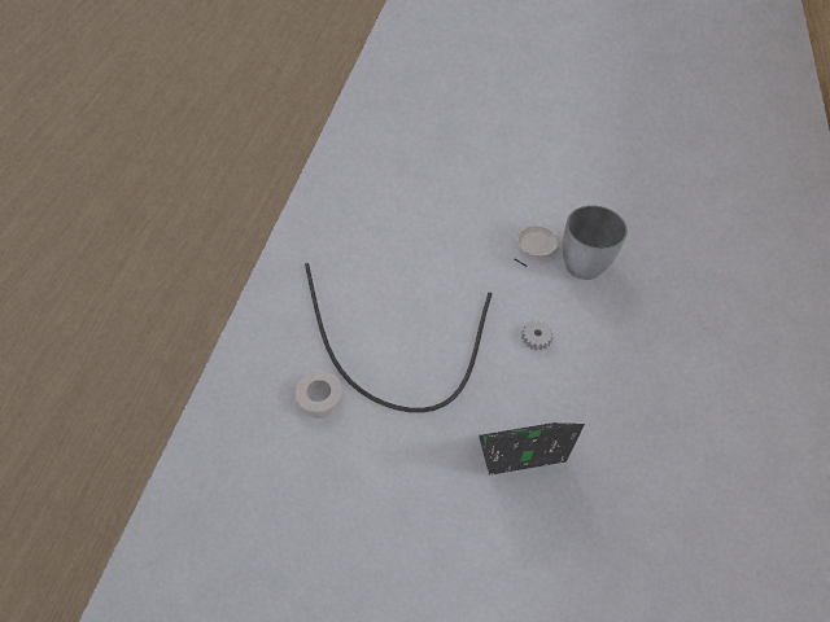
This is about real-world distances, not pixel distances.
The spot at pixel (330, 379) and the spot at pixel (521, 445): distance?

26.9 cm

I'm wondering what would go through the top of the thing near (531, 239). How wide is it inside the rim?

6.0 cm

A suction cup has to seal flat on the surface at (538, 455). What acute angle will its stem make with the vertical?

90°

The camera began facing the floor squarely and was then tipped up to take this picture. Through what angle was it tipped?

36°

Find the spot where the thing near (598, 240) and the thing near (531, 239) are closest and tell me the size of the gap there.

1.5 cm

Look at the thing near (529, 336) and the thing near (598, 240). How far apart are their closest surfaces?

10.1 cm

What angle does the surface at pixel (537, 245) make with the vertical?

89°

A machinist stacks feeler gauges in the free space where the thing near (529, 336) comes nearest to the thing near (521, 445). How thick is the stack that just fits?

10.9 cm

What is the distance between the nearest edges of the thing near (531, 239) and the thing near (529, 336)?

12.4 cm

